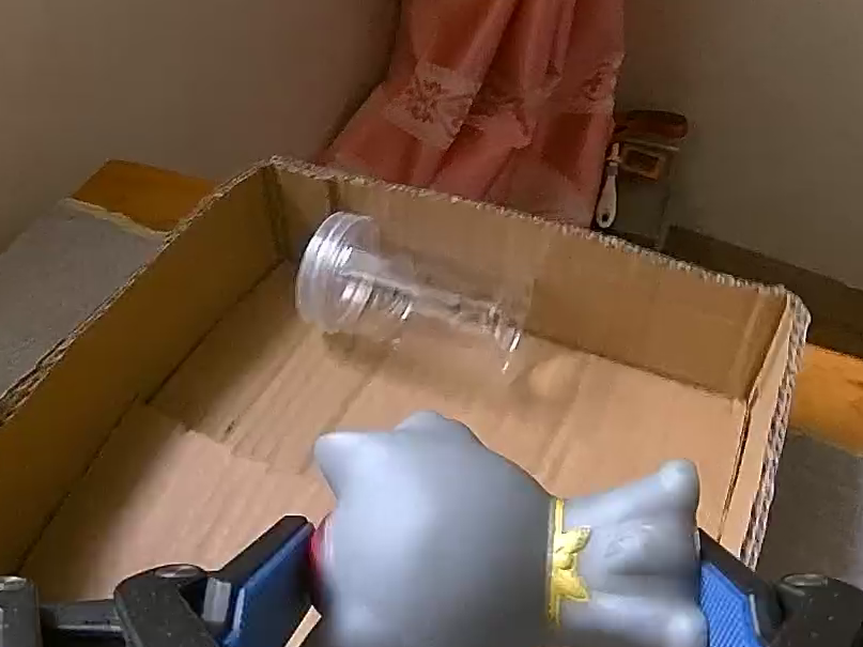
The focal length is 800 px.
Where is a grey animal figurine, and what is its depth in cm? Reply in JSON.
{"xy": [447, 567], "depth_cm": 11.5}
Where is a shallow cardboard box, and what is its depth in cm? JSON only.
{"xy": [162, 437], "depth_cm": 30.5}
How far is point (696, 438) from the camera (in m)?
0.328
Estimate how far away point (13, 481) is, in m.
0.251
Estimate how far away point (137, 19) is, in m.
0.517
